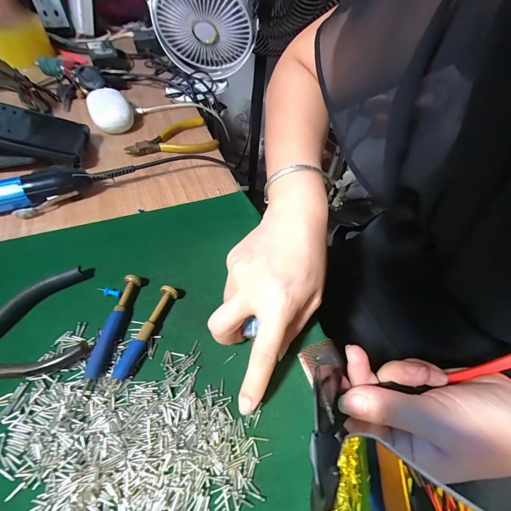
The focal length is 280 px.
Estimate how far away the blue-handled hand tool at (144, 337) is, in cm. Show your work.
Edges: (172, 286), (116, 380)
Actual size across the view ~ 8.7 cm
Apparent size = sqrt((172 - 116)**2 + (380 - 286)**2) = 109 px
Depth = focal length * actual size / apparent size = 280 * 8.7 / 109 = 22.3 cm
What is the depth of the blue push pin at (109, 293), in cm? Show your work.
Edges: (97, 289), (121, 293)
Actual size across the view ~ 2.2 cm
Apparent size = sqrt((121 - 97)**2 + (293 - 289)**2) = 24 px
Depth = focal length * actual size / apparent size = 280 * 2.2 / 24 = 25.7 cm
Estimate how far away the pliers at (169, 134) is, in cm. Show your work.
Edges: (129, 155), (216, 139)
Actual size across the view ~ 12.6 cm
Apparent size = sqrt((216 - 129)**2 + (155 - 139)**2) = 88 px
Depth = focal length * actual size / apparent size = 280 * 12.6 / 88 = 40.1 cm
